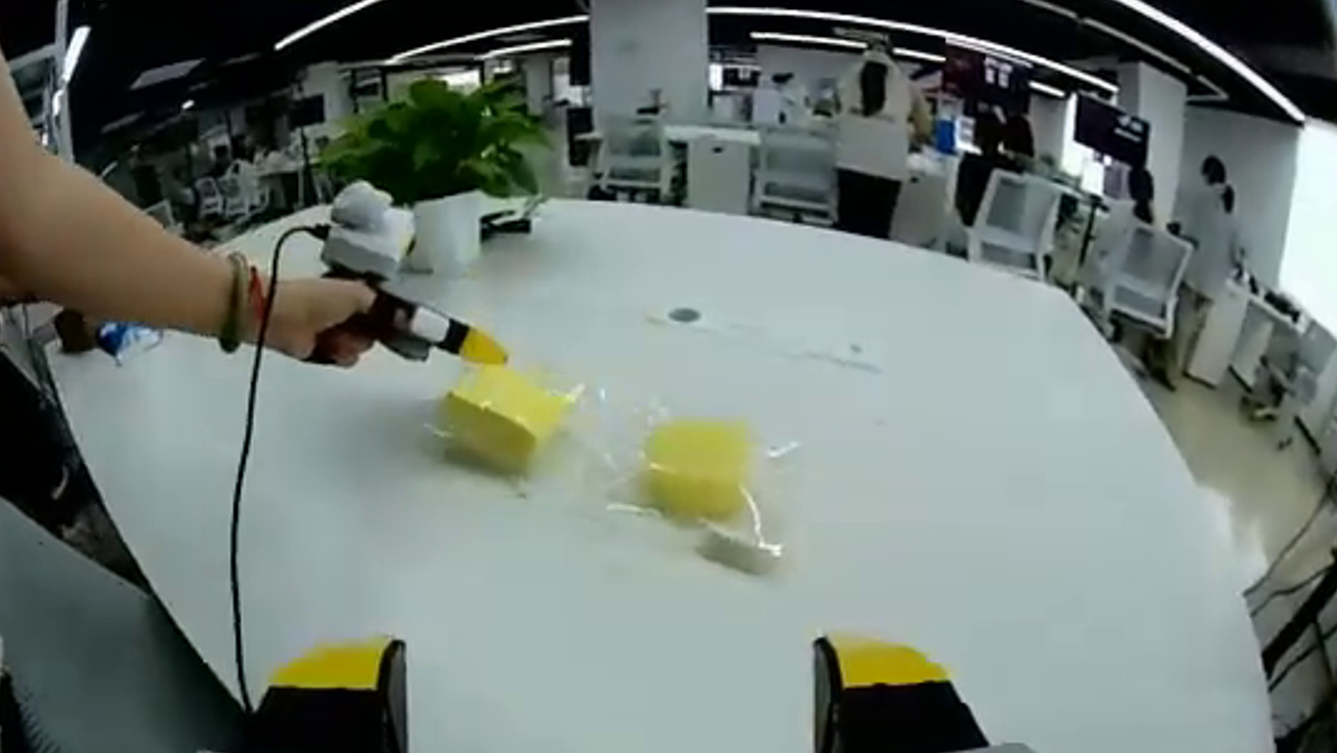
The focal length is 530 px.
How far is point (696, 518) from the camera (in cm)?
36.5
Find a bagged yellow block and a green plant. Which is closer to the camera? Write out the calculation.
Bagged yellow block: at (500, 415), depth ≈ 40.8 cm
Green plant: at (435, 144), depth ≈ 71.0 cm
Compare the depths: 40.8 < 71.0
Closer: bagged yellow block
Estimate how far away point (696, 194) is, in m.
3.094
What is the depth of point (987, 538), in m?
0.320
